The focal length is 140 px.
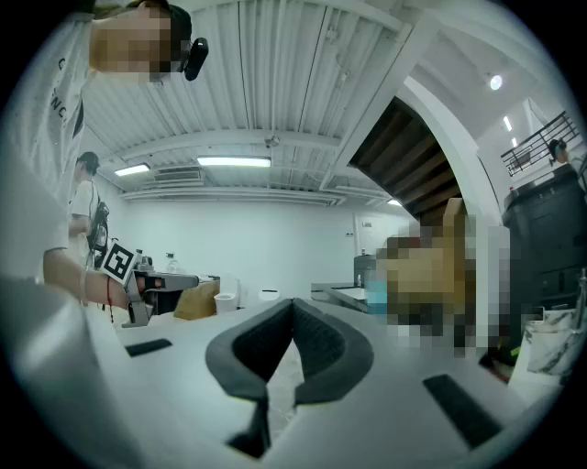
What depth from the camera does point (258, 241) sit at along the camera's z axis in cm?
293.0

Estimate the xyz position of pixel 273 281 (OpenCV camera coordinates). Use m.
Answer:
(-0.393, 1.017, 2.778)

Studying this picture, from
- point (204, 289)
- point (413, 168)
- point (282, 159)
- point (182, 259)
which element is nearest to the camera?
point (413, 168)

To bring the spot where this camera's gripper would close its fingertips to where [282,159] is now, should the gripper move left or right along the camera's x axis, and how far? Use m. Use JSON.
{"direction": "left", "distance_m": 0.187}

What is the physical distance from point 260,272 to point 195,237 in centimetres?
166.3

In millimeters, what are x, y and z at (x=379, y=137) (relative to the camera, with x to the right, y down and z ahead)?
(1181, -1301, 1489)

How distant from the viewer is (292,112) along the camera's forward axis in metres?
1.45

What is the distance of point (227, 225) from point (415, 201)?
370.1 cm

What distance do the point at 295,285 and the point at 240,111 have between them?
3141 mm

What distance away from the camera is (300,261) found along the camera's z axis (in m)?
2.95

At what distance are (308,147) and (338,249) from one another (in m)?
2.23

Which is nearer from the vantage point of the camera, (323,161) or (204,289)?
(204,289)

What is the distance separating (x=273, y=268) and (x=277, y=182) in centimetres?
191.9

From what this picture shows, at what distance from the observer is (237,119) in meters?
1.52

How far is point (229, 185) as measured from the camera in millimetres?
3095

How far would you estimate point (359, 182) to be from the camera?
9.136ft

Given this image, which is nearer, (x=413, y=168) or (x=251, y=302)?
(x=413, y=168)

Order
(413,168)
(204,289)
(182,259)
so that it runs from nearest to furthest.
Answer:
(413,168) → (204,289) → (182,259)

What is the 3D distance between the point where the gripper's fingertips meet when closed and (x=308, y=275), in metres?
2.94

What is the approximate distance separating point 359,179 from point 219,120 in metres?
2.77

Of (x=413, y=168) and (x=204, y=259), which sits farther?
(x=204, y=259)

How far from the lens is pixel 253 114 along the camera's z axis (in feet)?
4.79

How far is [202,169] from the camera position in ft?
7.80

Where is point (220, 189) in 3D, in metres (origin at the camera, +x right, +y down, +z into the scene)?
(-1.529, -0.931, 2.676)

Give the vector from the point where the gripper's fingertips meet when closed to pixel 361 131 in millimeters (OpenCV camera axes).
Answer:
(886, -1346, 1314)

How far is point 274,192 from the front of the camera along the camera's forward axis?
2811mm

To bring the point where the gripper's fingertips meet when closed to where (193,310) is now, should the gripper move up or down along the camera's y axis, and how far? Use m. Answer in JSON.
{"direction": "down", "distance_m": 1.177}
